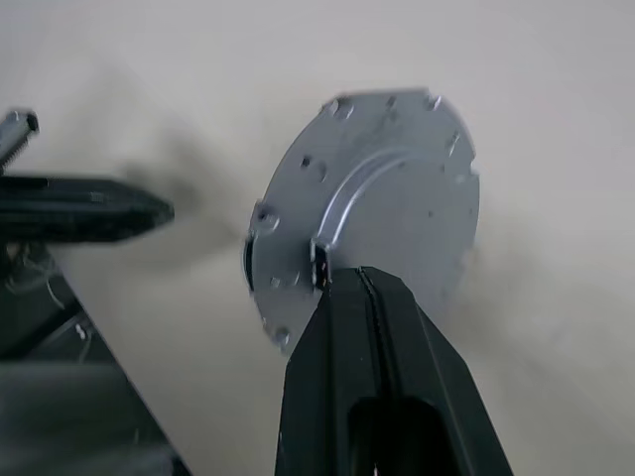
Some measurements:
Q: What's the distance from my viewpoint to the lid @ (367, 213)? (Unit: centimeters)
A: 10.3cm.
Q: Could you tell me how far apart point (418, 105) and the lid @ (367, 213) really are? (Unit: centimeters)
A: 3.3cm.
Q: Can you tell how far point (433, 172) is from the camera? (Unit: centimeters)
A: 11.5cm.
Q: Next, the distance between point (433, 172) and point (369, 153). (Unit: centimeters)
A: 2.4cm.
Q: In this photo, does point (378, 236) lie less than 16cm from the point the shot was taken from?
A: Yes.
Q: Please estimate how far point (427, 247) lies from point (378, 236). (Unit: centimeters)
A: 2.2cm.
Q: Give the depth of point (313, 278) relative to the camera. (Unit: centimeters)
A: 10.1cm.
